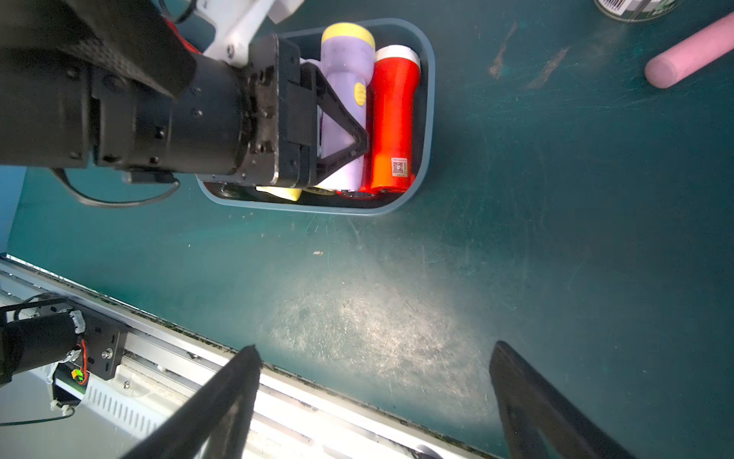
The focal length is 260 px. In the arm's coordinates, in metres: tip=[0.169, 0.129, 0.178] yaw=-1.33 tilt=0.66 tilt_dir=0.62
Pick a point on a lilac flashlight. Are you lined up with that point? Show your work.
Lilac flashlight: at (345, 79)
Where the gripper would land if it went straight down: (415, 298)
Gap right in the image ≈ -0.044 m
Gap up in the image ≈ 0.173 m
Image right, in the arm's axes = (cos(yaw), sin(yaw)) = (cos(-1.33), sin(-1.33)) = (0.238, -0.971)
Image up, in the arm's axes = (-sin(yaw), cos(yaw)) = (0.971, 0.238)
Move = gap right × image right + gap up × image up = -0.044 × (0.238, -0.971) + 0.173 × (0.971, 0.238) = (0.158, 0.084) m
Goal = tip + move = (0.169, 0.129) + (0.158, 0.084) = (0.327, 0.213) m
Length of the move = √(0.158² + 0.084²) = 0.179 m
Lined up (within 0.02 m)? 0.179 ≥ 0.02, so no
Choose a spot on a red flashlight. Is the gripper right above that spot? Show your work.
Red flashlight: at (391, 119)
Where the gripper would land if it went straight down: (415, 298)
Gap right in the image ≈ -0.012 m
Gap up in the image ≈ 0.150 m
Image right, in the arm's axes = (cos(yaw), sin(yaw)) = (cos(-1.33), sin(-1.33)) = (0.238, -0.971)
Image up, in the arm's axes = (-sin(yaw), cos(yaw)) = (0.971, 0.238)
Move = gap right × image right + gap up × image up = -0.012 × (0.238, -0.971) + 0.150 × (0.971, 0.238) = (0.143, 0.047) m
Goal = tip + move = (0.169, 0.129) + (0.143, 0.047) = (0.312, 0.176) m
Length of the move = √(0.143² + 0.047²) = 0.151 m
Lined up (within 0.02 m)? 0.151 ≥ 0.02, so no
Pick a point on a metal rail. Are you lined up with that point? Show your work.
Metal rail: at (159, 337)
Where the gripper would land if it went straight down: (415, 298)
Gap right in the image ≈ -0.336 m
Gap up in the image ≈ -0.062 m
Image right, in the arm's axes = (cos(yaw), sin(yaw)) = (cos(-1.33), sin(-1.33)) = (0.238, -0.971)
Image up, in the arm's axes = (-sin(yaw), cos(yaw)) = (0.971, 0.238)
Move = gap right × image right + gap up × image up = -0.336 × (0.238, -0.971) + (-0.062) × (0.971, 0.238) = (-0.140, 0.311) m
Goal = tip + move = (0.169, 0.129) + (-0.140, 0.311) = (0.029, 0.440) m
Length of the move = √((-0.140)² + 0.311²) = 0.341 m
Lined up (within 0.02 m)? 0.341 ≥ 0.02, so no
